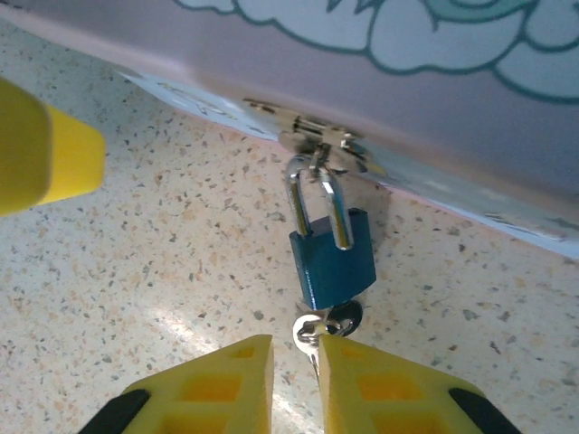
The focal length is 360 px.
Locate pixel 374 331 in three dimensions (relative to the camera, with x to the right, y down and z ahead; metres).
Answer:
(0.028, 0.037, 0.119)

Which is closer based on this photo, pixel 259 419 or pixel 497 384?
pixel 259 419

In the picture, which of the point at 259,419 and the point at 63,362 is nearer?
the point at 259,419

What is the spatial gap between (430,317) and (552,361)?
1.42 inches

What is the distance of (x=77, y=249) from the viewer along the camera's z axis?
0.153 meters

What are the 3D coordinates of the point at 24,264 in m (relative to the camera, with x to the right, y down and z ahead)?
(-0.122, 0.020, 0.161)

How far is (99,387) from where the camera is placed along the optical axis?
0.146m

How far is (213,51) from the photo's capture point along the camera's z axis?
5.8cm

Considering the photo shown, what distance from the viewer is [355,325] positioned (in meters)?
0.119

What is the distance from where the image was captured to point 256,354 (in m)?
0.078

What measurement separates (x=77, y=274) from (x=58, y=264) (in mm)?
11

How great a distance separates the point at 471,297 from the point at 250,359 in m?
0.075

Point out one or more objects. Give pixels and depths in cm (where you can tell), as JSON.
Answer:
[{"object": "padlock", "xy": [333, 264], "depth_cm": 10.8}, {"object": "key", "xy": [315, 333]}]

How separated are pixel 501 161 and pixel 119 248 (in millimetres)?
143

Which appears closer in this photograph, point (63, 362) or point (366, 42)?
point (366, 42)

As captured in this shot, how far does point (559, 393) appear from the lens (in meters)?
0.104

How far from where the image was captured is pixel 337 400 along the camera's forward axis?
62mm

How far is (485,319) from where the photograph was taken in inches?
4.34
